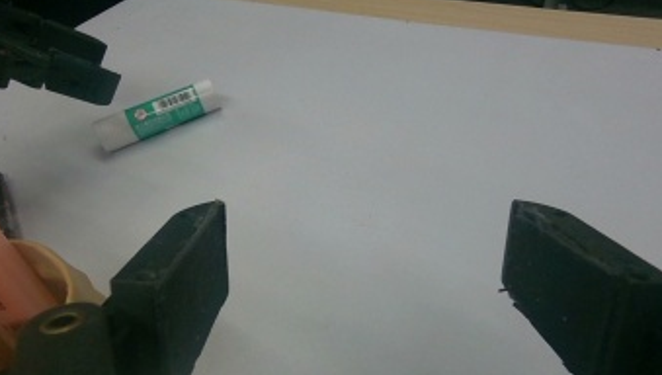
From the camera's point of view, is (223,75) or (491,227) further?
(223,75)

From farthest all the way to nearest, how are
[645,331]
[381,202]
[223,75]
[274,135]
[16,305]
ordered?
[223,75] > [274,135] > [381,202] > [16,305] > [645,331]

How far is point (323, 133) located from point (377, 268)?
0.12 meters

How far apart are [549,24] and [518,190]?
0.770 feet

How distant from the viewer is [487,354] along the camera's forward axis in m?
0.18

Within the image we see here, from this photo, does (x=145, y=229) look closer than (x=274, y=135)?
Yes

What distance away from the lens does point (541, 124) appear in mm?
281

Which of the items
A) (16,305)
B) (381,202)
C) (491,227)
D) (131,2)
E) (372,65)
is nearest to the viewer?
(16,305)

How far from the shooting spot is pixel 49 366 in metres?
0.05

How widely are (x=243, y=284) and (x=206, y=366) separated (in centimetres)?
4.6

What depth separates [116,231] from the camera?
274 mm

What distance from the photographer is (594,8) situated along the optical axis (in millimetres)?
1487

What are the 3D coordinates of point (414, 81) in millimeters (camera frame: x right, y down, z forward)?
(66, -83, 337)

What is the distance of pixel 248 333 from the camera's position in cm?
21.0

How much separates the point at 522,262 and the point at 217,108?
1.006 feet

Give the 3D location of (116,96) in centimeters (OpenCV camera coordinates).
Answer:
(-20.1, -8.5, 39.6)

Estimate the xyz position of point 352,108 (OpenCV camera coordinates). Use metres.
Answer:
(0.016, -0.060, 0.326)

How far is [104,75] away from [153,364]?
25.2cm

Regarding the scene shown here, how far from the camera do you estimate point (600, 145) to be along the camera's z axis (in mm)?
259

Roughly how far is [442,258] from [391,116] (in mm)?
126

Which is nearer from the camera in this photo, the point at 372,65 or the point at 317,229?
the point at 317,229

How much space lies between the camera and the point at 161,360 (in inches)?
2.62

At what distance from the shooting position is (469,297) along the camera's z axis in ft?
0.67
